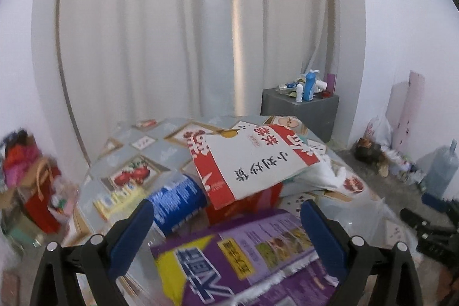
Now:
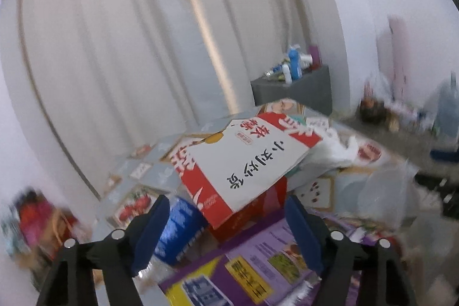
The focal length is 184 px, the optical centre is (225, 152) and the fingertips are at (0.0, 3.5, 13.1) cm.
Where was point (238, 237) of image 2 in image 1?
[228, 224]
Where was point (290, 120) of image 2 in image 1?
[297, 138]
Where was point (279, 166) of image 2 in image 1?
[280, 173]
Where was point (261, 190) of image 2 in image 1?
[260, 188]
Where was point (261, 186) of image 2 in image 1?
[262, 185]
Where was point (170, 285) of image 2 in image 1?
[163, 251]
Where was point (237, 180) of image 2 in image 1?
[243, 174]
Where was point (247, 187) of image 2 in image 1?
[249, 183]
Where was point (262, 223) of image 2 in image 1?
[252, 216]
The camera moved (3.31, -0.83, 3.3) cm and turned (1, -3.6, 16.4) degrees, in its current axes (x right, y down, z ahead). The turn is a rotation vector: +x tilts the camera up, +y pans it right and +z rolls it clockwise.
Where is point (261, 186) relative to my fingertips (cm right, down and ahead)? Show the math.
Match in image 1: (262, 185)
Lens distortion: small
Without the rotation = (262, 185) rotated by (-1, 3.6, -16.4) degrees = (283, 175)
Parallax in x = 283 - 261 = 22 px
Pixels from centre = 283 - 225 = 58 px
Depth = (focal length · move right - pixels from centre · move ahead) / parallax = (184 · 3.31 - 58 · 3.3) / 22 = (609.04 - 191.4) / 22 = 417.64 / 22 = 19.0 cm
Right of the camera ≈ 3.9 cm
Down from the camera ≈ 3.6 cm
Offset = (right, down, depth) - fingertips = (3.9, 3.6, 19.0) - (0.0, 3.5, 13.1) = (3.9, 0.1, 5.9) cm
Would the fingertips close on that exact spot? no
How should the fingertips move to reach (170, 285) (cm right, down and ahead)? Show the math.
Match in image 1: (163, 251)
Lens distortion: too large to triangulate
Depth by eye ≈ 15.2 cm
Right of the camera ≈ -5.8 cm
Down from the camera ≈ 14.3 cm
Offset = (right, down, depth) - fingertips = (-5.8, 14.3, 15.2) - (0.0, 3.5, 13.1) = (-5.8, 10.8, 2.1) cm
Would the fingertips close on that exact spot? no
